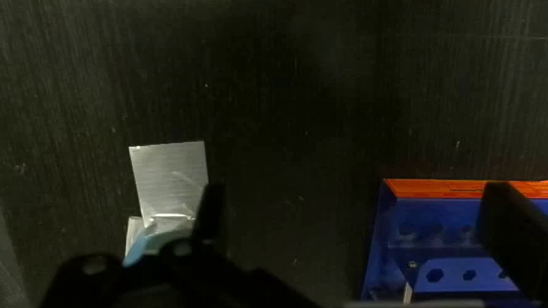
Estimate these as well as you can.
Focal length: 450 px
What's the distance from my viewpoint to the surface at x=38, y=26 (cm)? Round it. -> 26 cm.
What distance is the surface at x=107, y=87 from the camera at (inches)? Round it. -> 11 in.
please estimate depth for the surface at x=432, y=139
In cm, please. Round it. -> 31 cm.
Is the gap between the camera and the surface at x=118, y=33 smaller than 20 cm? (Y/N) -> N.
